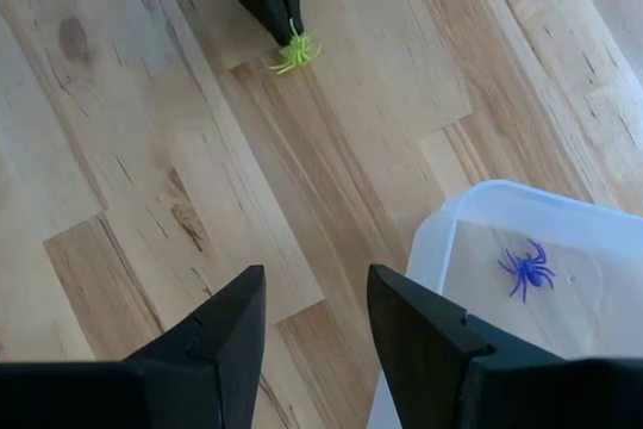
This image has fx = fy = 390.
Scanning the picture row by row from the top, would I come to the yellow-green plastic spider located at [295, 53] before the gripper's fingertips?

Yes

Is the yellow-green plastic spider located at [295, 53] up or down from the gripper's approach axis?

Up

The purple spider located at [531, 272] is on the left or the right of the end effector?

Right

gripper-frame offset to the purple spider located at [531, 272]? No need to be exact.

13 cm to the right, 5 cm down, 10 cm forward

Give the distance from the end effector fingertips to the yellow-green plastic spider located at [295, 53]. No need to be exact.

Approximately 17 cm

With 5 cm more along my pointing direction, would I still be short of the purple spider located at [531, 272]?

Yes

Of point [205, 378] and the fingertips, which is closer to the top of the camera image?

The fingertips

